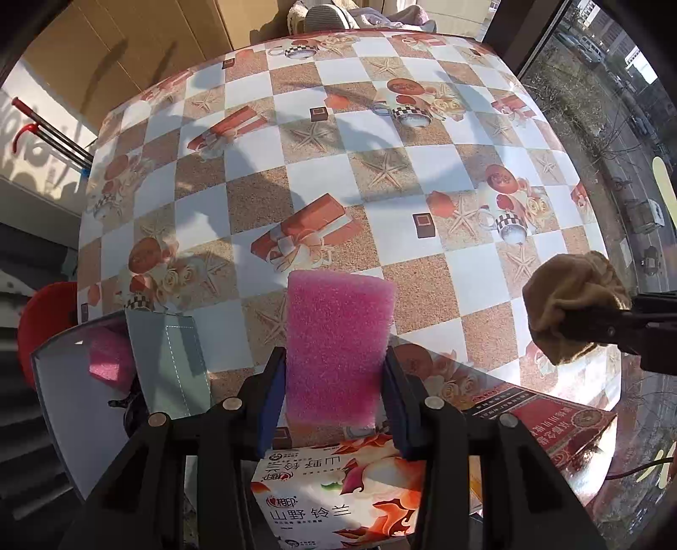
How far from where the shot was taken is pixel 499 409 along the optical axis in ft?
0.55

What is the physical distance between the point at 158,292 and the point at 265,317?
0.12m

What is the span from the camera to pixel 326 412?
0.357 ft

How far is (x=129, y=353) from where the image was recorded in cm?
15.7

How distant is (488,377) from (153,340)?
0.30 metres

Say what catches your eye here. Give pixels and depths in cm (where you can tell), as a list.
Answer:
- checked tablecloth [381, 140]: 25.0 cm
- grey open box [165, 364]: 15.8 cm
- pink foam sponge [339, 347]: 10.4 cm
- red stool [42, 313]

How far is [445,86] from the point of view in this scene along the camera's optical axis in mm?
264

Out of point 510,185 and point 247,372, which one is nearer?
point 247,372

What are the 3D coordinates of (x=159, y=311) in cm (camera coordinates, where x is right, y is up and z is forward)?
(-18.0, -2.4, 22.8)

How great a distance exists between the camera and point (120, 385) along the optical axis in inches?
6.66

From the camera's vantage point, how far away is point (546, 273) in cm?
11.3

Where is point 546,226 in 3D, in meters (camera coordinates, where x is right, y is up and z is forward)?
(0.268, 0.079, 0.238)

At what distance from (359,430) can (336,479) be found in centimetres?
6.8

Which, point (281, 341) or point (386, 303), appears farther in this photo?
point (281, 341)

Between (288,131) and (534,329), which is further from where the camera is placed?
(288,131)

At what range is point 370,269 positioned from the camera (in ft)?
0.76

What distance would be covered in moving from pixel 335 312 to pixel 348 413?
0.05m

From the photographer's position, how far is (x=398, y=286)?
23.0 cm
